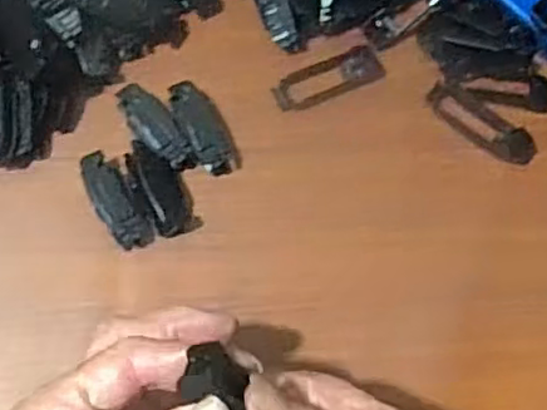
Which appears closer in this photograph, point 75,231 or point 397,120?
point 75,231

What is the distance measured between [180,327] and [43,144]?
5.89 inches

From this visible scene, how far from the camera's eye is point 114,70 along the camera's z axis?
401 mm

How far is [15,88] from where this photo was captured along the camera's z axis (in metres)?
0.366

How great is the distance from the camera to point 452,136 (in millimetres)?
422

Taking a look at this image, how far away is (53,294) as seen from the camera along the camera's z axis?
364mm

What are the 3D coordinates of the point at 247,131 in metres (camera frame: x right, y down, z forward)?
(-0.015, -0.039, 0.404)

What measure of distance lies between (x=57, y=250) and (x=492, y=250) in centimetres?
21.7

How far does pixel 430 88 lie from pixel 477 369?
0.472 ft

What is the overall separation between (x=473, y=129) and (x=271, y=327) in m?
0.151

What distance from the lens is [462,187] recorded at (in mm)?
415

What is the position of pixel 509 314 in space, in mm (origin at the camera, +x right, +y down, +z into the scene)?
(112, 53, 403)

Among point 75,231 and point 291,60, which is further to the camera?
point 291,60

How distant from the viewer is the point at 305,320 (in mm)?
382

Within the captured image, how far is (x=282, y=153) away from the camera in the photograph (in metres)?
0.405

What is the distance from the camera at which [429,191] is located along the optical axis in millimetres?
413

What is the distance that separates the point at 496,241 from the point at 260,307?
0.125 meters

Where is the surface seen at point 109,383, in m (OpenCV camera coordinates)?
(-0.055, 0.059, 0.253)

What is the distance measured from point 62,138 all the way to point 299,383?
18.9 cm

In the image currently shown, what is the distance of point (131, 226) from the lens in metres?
0.367
